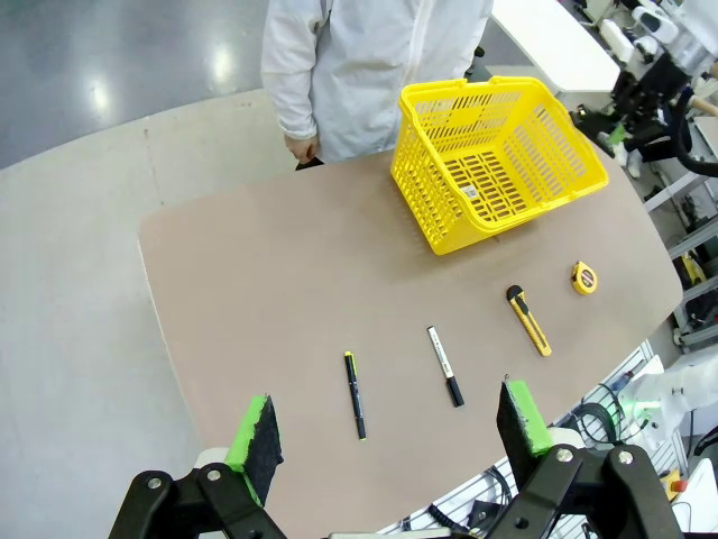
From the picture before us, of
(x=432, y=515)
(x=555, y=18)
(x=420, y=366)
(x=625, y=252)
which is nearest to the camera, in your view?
(x=420, y=366)

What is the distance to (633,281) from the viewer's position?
0.822 m

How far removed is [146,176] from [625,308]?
1.758 m

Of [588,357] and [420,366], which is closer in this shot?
[420,366]

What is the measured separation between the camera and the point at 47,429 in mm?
1087

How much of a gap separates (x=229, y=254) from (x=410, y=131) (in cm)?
33.7

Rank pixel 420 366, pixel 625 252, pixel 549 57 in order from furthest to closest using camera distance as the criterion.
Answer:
pixel 549 57
pixel 625 252
pixel 420 366

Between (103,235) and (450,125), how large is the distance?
138.3 centimetres

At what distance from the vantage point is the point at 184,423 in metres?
1.246

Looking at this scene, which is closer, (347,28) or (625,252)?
(347,28)

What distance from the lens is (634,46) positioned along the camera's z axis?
1.253ft

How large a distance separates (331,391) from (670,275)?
0.952 metres

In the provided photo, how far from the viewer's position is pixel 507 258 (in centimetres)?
74.1

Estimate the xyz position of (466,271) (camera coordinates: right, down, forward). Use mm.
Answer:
(192, -7, 708)

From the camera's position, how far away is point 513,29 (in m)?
1.115

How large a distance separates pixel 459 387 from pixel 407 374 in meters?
0.093

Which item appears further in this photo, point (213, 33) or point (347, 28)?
point (213, 33)

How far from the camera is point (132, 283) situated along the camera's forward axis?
1368 millimetres

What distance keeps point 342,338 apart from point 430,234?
22.8cm

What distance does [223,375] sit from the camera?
0.552m

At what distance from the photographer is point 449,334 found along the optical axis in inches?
25.94

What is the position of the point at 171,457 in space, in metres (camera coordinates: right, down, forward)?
(-0.640, 0.624, 1.192)

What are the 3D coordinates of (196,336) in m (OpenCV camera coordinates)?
(-0.237, 0.090, 0.561)
